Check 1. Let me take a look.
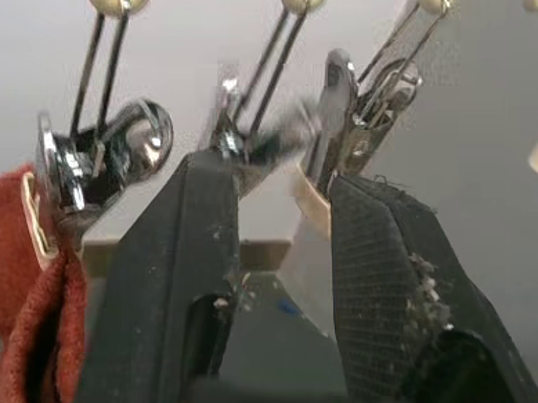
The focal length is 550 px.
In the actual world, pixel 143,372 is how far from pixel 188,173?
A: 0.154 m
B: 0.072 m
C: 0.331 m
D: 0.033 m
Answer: D
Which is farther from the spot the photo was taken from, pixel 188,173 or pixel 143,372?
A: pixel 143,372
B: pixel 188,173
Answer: B
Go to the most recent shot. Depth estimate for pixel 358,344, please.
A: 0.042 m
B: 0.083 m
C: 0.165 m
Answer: B
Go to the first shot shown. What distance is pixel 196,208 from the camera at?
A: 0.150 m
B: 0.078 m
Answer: B
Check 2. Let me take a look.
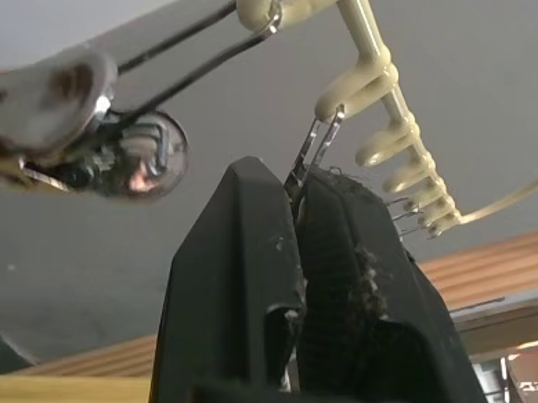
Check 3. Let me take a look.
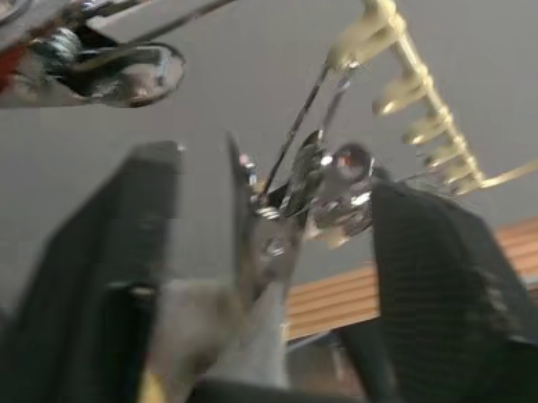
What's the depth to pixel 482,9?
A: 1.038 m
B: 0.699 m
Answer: B
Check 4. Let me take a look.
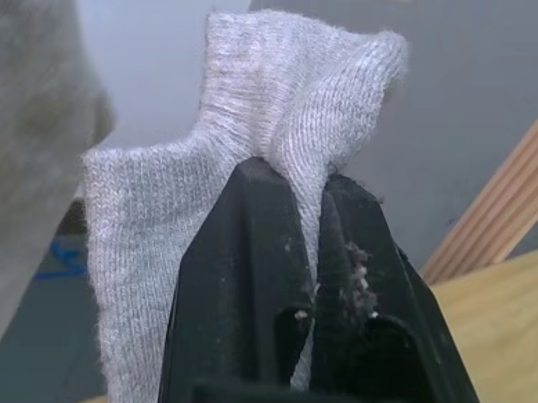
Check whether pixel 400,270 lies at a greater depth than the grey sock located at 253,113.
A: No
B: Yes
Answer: A
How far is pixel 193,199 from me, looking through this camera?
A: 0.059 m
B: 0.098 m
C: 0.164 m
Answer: B
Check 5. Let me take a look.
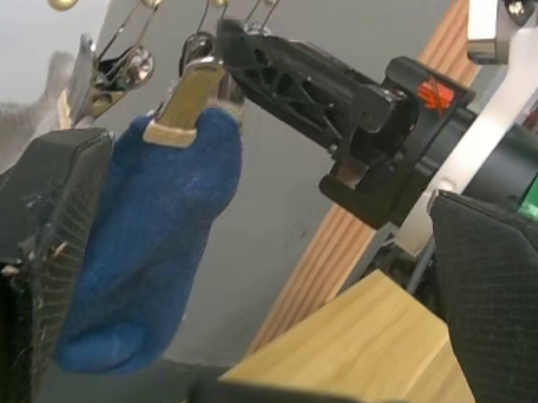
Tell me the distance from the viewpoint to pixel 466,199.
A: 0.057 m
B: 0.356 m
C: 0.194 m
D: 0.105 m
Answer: D
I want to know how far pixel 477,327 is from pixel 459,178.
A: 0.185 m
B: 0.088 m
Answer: B
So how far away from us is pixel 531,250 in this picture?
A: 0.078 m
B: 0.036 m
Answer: A
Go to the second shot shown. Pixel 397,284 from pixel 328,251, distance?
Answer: 0.011 m
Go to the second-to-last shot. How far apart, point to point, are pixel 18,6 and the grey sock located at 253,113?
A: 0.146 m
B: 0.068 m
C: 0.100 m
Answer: B
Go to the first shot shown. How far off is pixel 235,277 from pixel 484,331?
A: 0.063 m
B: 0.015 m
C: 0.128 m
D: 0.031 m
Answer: D
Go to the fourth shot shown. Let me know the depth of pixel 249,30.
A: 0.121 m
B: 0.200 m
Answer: A
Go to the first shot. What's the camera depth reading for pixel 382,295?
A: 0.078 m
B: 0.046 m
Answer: A
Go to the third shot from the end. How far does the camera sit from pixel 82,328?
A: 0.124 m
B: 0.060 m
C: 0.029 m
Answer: B
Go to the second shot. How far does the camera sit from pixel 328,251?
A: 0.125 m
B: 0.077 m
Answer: B
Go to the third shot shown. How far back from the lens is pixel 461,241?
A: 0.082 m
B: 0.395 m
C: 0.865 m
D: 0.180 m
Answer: A
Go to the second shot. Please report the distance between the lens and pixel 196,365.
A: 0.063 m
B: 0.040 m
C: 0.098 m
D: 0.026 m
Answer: A
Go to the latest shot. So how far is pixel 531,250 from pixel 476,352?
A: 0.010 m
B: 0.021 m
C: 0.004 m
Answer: B
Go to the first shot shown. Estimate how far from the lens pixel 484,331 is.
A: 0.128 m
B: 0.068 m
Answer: B
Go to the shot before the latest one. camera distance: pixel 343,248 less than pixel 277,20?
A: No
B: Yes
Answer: B
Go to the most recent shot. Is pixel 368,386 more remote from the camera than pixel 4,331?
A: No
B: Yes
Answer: B
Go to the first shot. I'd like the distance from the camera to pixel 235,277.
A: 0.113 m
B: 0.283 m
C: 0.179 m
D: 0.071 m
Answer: D
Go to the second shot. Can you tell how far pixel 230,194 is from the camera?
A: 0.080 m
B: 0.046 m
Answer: A
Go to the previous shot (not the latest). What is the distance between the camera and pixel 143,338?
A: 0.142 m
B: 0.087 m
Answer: B
